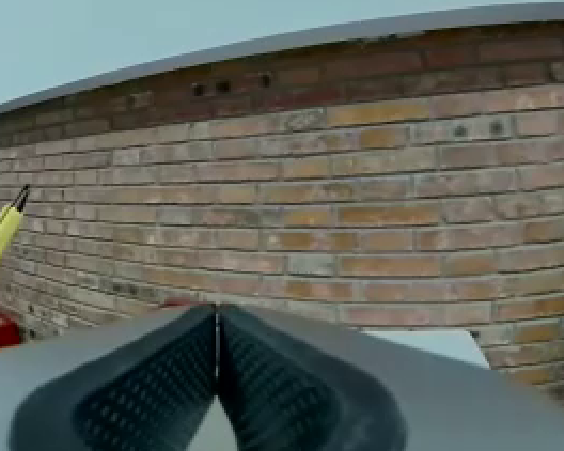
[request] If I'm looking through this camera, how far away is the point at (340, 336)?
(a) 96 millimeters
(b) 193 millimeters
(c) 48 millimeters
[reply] a
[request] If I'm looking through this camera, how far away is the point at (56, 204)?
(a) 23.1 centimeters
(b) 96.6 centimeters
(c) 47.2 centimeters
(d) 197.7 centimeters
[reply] b
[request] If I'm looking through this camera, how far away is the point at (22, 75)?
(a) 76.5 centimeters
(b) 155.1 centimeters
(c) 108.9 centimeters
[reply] a
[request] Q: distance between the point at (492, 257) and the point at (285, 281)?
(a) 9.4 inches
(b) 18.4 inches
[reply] b
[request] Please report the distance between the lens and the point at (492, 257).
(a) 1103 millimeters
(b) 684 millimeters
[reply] b
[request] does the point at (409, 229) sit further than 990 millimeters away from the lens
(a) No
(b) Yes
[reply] a
